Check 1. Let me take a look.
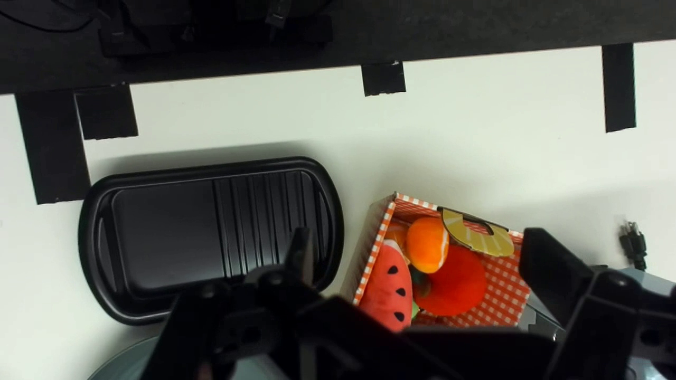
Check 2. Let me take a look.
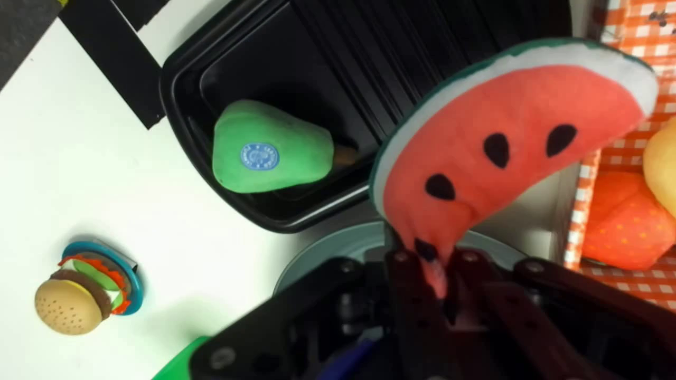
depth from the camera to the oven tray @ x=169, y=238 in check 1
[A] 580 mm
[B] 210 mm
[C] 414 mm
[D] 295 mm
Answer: C
